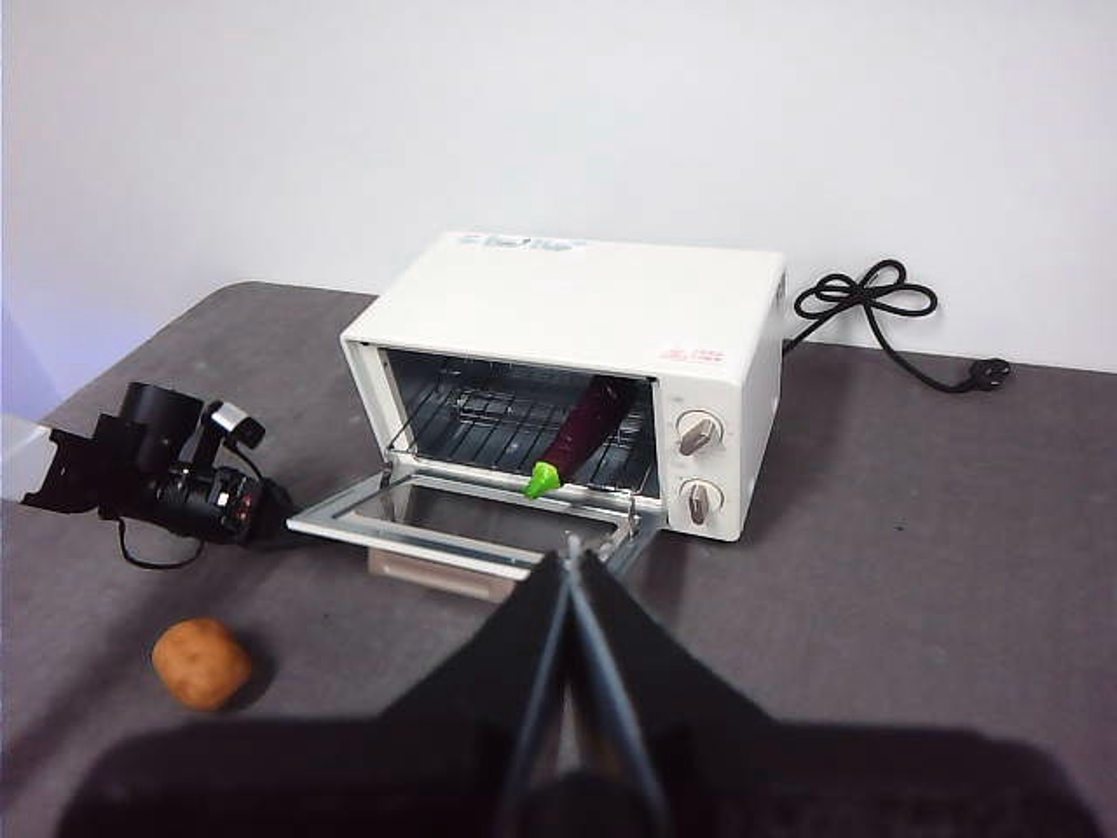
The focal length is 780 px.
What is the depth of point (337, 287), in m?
1.203
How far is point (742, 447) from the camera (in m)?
0.633
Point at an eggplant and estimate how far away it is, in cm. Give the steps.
Location: (606, 400)
Edge pixels: (562, 426), (596, 449)
Apparent size = √((596 − 562)² + (449 − 426)²) = 41 px
True size ≈ 3.7 cm
Distance from the camera = focal length × true size ÷ apparent size = 780 × 3.7 ÷ 41 = 70.4 cm
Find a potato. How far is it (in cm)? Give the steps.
Location: (199, 659)
Edge pixels: (167, 629), (232, 694)
Apparent size = √((232 − 167)² + (694 − 629)²) = 92 px
True size ≈ 7.7 cm
Distance from the camera = focal length × true size ÷ apparent size = 780 × 7.7 ÷ 92 = 65.3 cm
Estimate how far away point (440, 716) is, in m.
0.077
